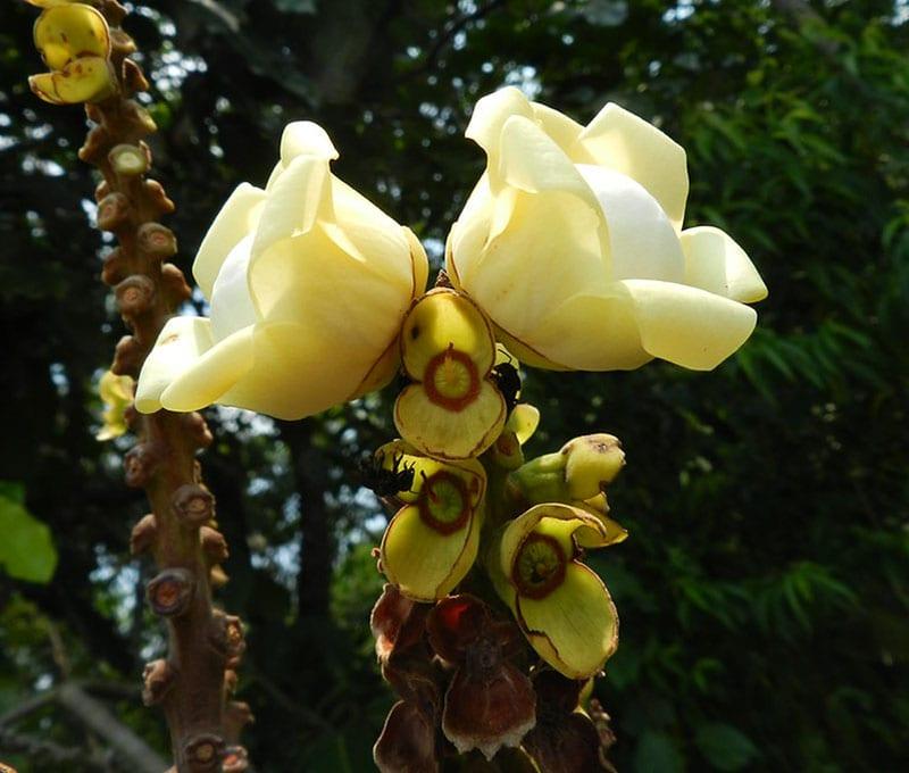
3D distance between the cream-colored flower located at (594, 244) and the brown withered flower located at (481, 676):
5cm
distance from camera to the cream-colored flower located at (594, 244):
15cm
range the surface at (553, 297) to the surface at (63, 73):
7cm
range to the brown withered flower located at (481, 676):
15cm
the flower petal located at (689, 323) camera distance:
15cm
